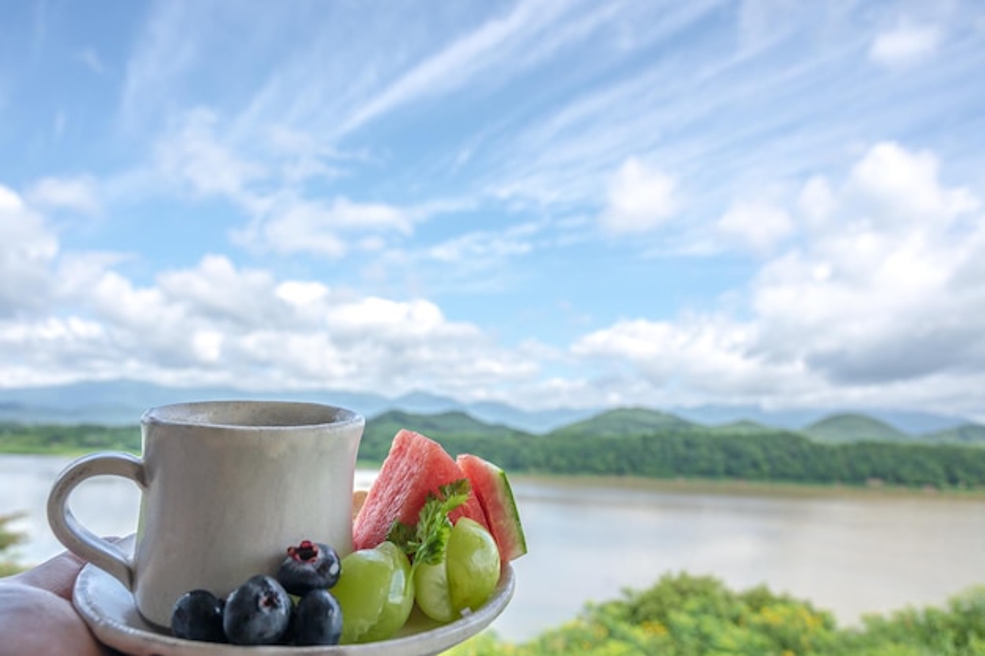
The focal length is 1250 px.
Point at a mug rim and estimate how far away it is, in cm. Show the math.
Pixel: (246, 408)
Edge pixels: (143, 414), (364, 417)
Size in the image = sqrt((364 - 143)^2 + (417 - 414)^2) = 221 px
Physical size ≈ 8.1 cm
Distance from the camera = focal length * physical size / size in the image = 1250 * 8.1 / 221 = 45.8 cm
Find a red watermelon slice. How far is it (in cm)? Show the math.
Pixel: (408, 488)
Edge pixels: (353, 534), (450, 456)
Size in the image = sqrt((450 - 353)^2 + (534 - 456)^2) = 124 px
Physical size ≈ 4.9 cm
Distance from the camera = focal length * physical size / size in the image = 1250 * 4.9 / 124 = 49.4 cm
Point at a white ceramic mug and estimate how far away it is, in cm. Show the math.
Pixel: (221, 496)
Edge pixels: (70, 549), (359, 439)
Size in the image = sqrt((359 - 70)^2 + (549 - 439)^2) = 309 px
Physical size ≈ 10.6 cm
Distance from the camera = focal length * physical size / size in the image = 1250 * 10.6 / 309 = 42.9 cm
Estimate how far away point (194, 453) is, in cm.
42.3
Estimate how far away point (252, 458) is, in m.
0.422
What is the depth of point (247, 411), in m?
0.471
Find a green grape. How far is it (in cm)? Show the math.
Pixel: (375, 593)
Edge pixels: (362, 641), (387, 543)
Size in the image = sqrt((387 - 362)^2 + (641 - 543)^2) = 101 px
Physical size ≈ 3.5 cm
Distance from the camera = focal length * physical size / size in the image = 1250 * 3.5 / 101 = 43.3 cm
